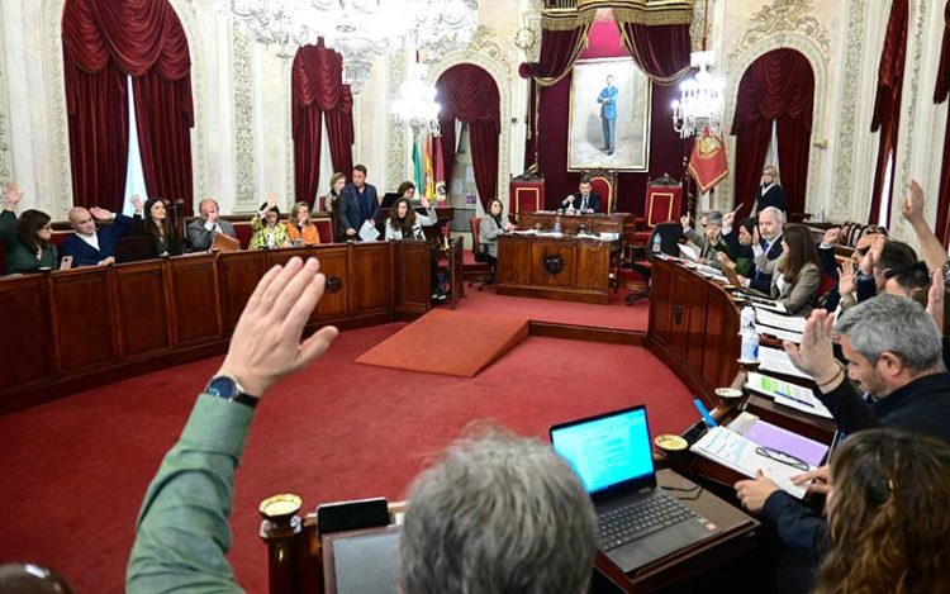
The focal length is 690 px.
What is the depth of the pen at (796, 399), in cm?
281.6
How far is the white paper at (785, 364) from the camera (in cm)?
333.2
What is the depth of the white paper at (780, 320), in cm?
421.1
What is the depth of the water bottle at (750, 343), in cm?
348.0
